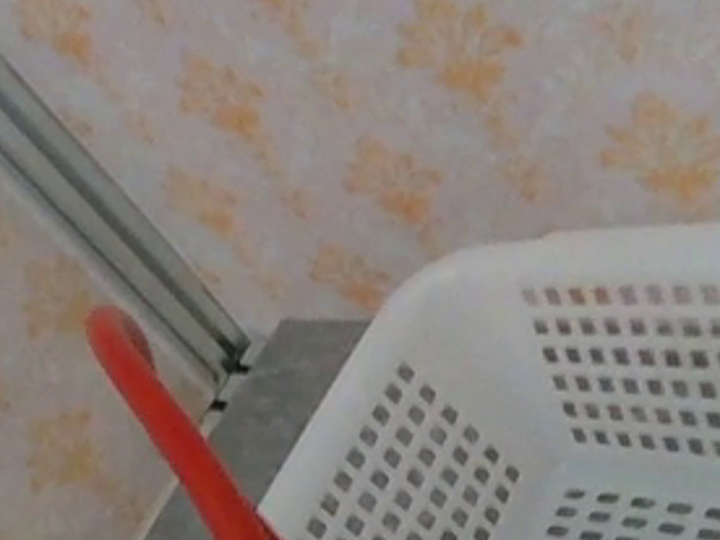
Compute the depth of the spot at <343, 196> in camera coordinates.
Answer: About 20.7 inches.
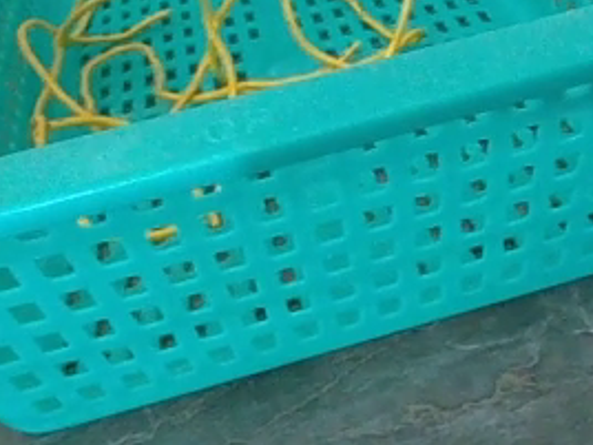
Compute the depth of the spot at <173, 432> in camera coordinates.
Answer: About 9.0 inches.
